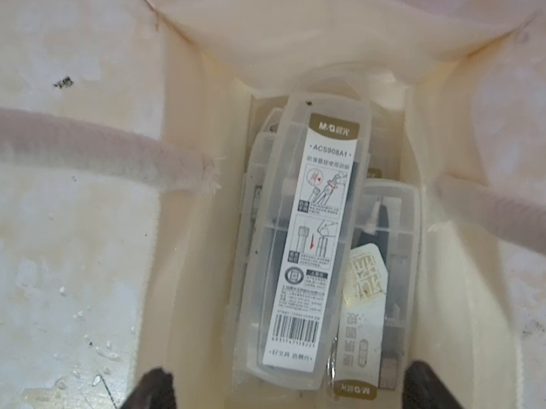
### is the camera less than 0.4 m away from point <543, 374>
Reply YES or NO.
YES

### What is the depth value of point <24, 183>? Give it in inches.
around 11.4 in

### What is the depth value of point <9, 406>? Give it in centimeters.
around 29.7 cm

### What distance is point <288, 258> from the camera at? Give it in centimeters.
around 17.6 cm

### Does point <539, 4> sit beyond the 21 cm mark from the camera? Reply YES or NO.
YES

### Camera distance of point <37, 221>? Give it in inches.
around 11.4 in

